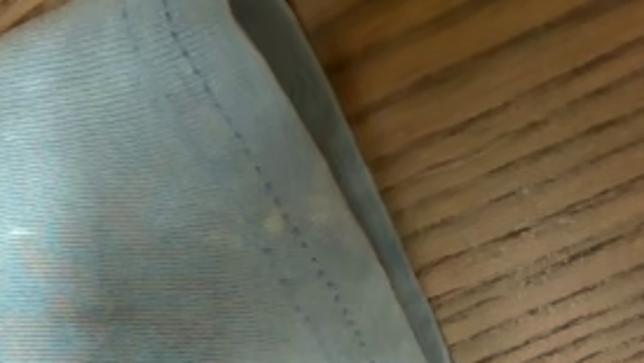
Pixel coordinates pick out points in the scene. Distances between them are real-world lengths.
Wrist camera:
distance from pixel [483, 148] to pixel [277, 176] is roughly 3.7 centimetres
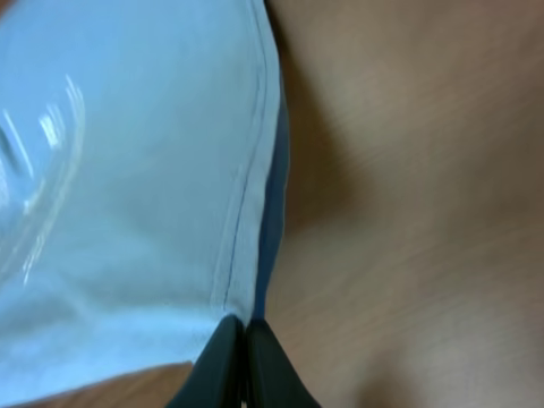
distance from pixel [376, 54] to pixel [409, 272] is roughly 19.6 centimetres
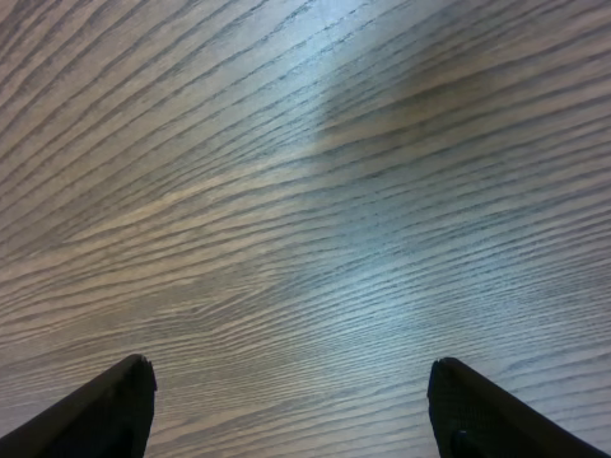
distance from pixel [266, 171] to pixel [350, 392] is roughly 15.8 centimetres
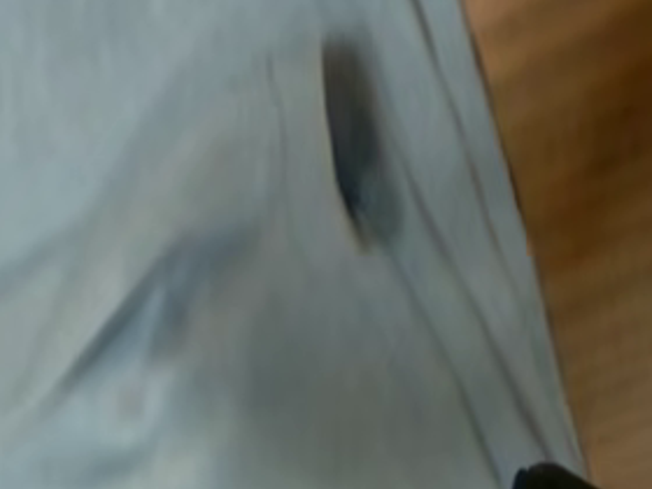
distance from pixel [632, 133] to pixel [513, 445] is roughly 6.1 centimetres
